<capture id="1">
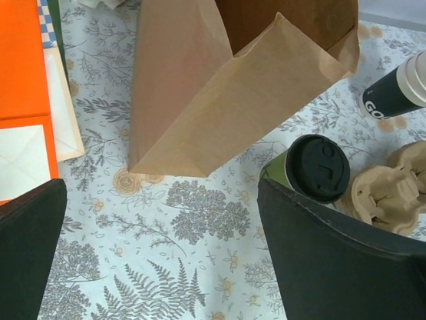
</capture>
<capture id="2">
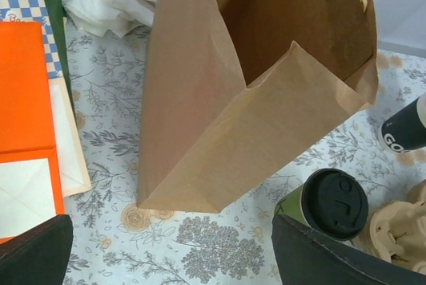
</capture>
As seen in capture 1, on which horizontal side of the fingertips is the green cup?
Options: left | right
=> right
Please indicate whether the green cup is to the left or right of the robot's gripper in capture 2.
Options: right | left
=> right
